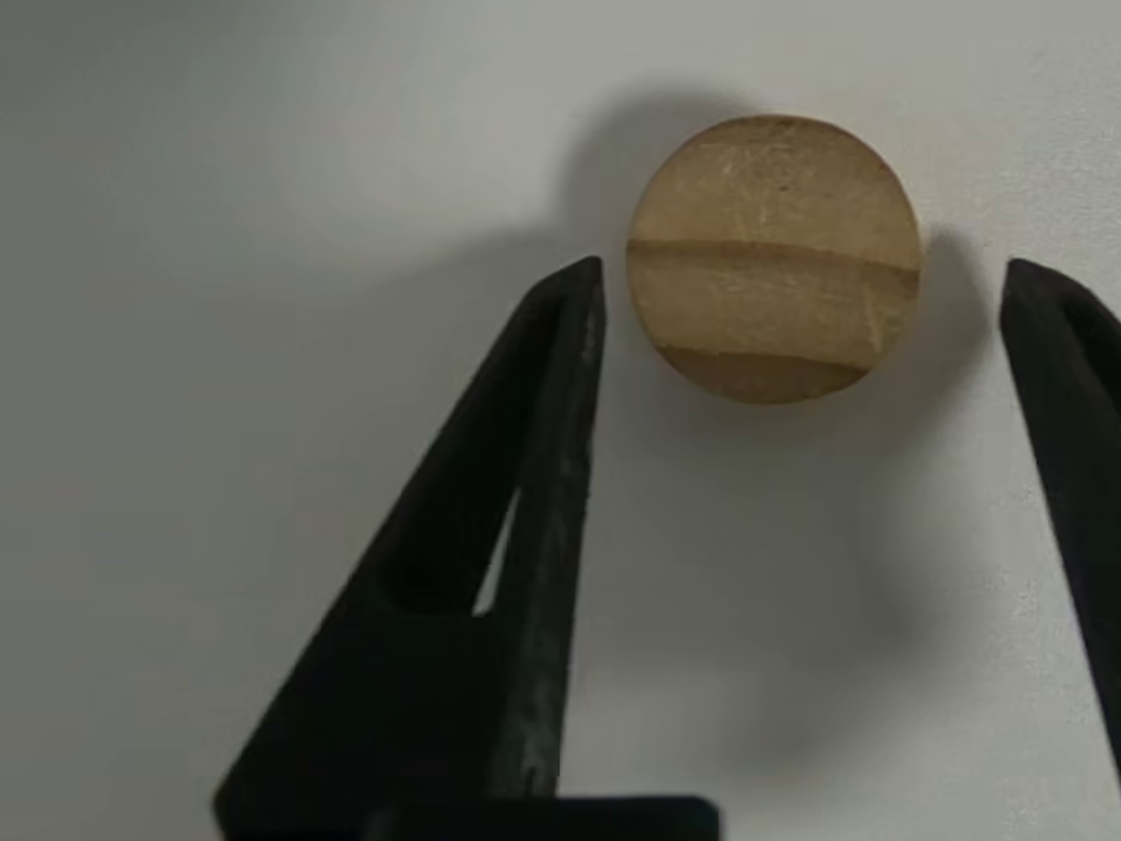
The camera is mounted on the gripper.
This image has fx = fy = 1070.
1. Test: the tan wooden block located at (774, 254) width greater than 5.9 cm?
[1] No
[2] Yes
1
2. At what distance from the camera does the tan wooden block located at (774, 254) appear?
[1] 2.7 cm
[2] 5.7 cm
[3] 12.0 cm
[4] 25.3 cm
3
